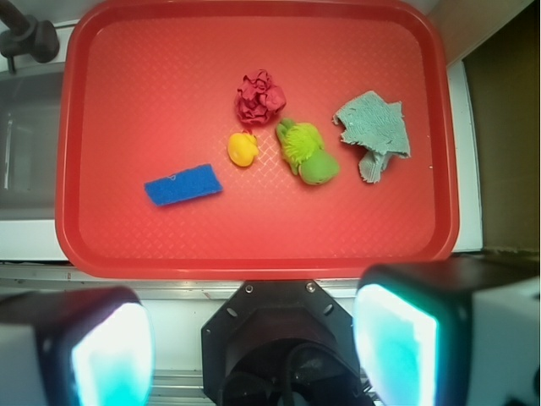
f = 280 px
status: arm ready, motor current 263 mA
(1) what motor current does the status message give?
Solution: the motor current is 263 mA.
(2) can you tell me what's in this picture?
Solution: a top-down view of a workspace with a few small colorful items spread out on a red tray, and parts of the gripper along the bottom edge.
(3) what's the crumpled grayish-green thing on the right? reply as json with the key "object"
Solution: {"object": "a piece of cloth"}
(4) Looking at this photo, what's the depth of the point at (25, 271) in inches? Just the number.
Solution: 11.4
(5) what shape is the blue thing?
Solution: it's a flat rectangle.
